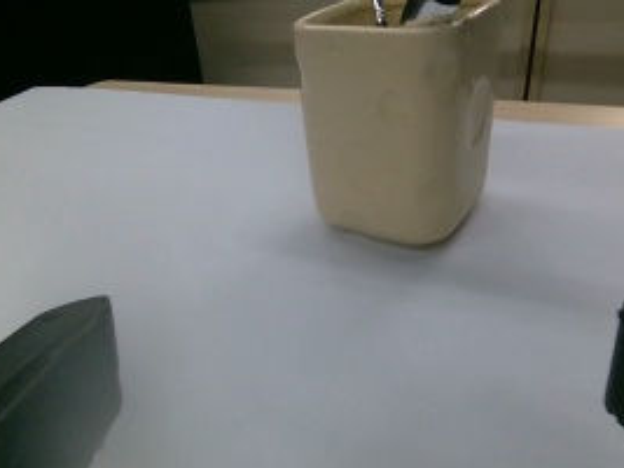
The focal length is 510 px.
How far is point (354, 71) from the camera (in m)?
0.22
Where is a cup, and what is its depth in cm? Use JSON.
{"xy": [398, 129], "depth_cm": 22.5}
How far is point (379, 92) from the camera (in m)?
0.22
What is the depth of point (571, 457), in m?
0.17
